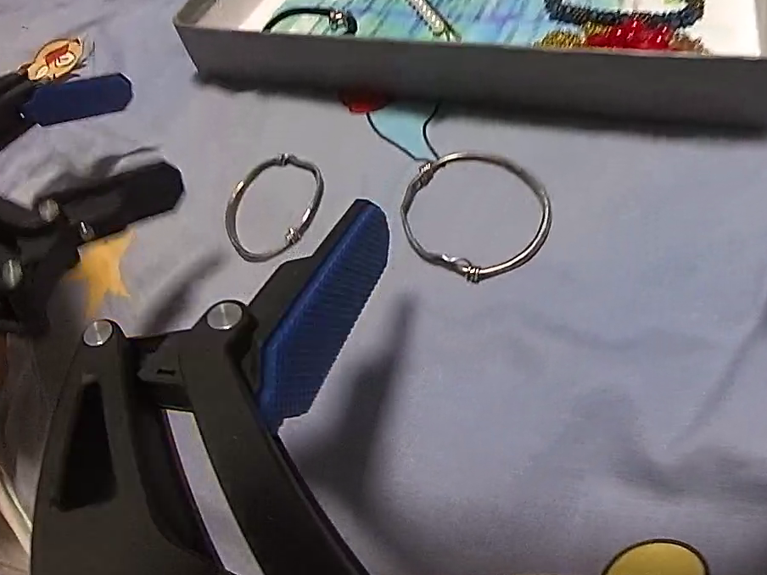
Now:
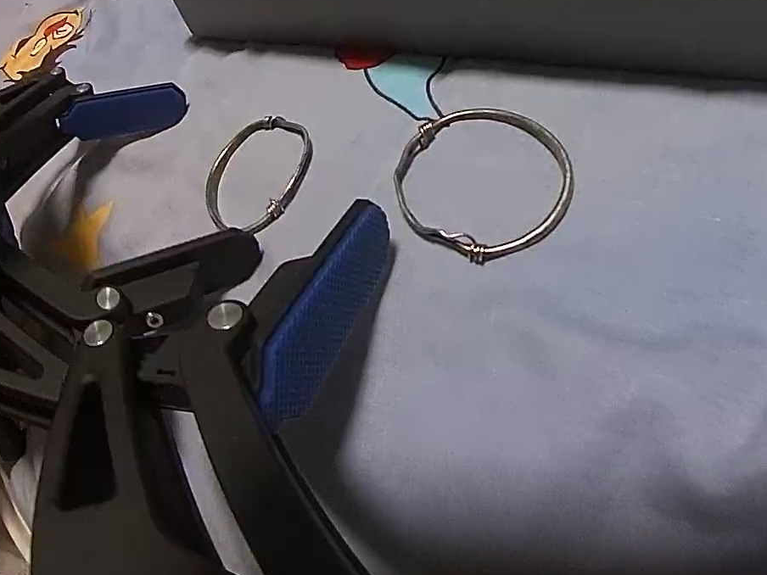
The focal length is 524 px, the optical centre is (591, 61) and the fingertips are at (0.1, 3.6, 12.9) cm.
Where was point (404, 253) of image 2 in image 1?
[409, 274]
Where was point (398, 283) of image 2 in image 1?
[405, 300]
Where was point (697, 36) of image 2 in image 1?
[657, 91]
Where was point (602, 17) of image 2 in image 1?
[575, 75]
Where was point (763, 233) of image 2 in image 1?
[713, 257]
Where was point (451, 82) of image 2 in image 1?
[445, 127]
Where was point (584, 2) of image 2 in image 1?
[558, 63]
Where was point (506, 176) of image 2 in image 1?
[495, 211]
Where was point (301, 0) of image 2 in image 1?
[307, 50]
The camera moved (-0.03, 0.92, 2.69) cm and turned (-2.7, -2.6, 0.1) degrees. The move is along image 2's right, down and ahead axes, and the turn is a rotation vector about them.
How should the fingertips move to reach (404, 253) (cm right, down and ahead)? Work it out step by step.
Same point in image 1: (409, 274)
Lens distortion: too large to triangulate
Depth ≈ 12.0 cm
Right of the camera ≈ -4.7 cm
Down from the camera ≈ 4.9 cm
From the fingertips = (right, down, depth) - fingertips = (-4.7, 4.9, 12.0) - (0.1, 3.6, 12.9) = (-4.8, 1.3, -0.9) cm
Between the fingers? maybe
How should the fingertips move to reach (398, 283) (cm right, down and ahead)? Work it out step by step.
Same point in image 1: (405, 300)
Lens distortion: too large to triangulate
Depth ≈ 11.3 cm
Right of the camera ≈ -4.7 cm
Down from the camera ≈ 5.4 cm
From the fingertips = (right, down, depth) - fingertips = (-4.7, 5.4, 11.3) - (0.1, 3.6, 12.9) = (-4.8, 1.8, -1.6) cm
Between the fingers? maybe
